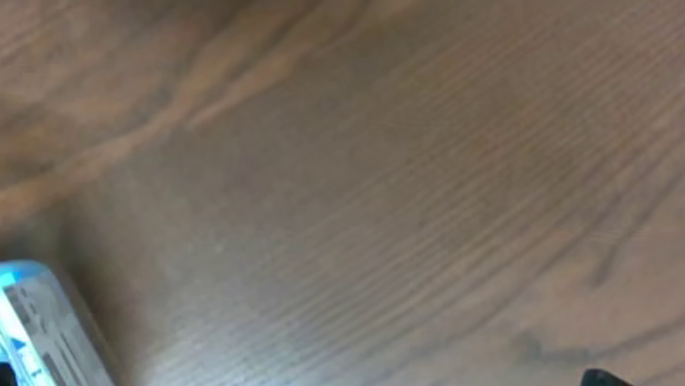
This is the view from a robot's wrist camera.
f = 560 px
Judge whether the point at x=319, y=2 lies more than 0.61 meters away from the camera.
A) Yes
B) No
B
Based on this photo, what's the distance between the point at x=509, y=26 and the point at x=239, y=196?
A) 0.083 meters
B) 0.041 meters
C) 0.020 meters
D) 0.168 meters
D
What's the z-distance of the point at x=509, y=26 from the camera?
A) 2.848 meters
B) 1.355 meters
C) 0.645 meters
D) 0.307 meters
D
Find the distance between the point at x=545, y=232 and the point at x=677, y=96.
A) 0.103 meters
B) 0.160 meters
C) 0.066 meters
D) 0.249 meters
A
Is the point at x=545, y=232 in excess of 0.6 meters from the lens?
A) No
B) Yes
A
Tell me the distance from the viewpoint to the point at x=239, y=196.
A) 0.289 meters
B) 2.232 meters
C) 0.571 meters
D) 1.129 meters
A
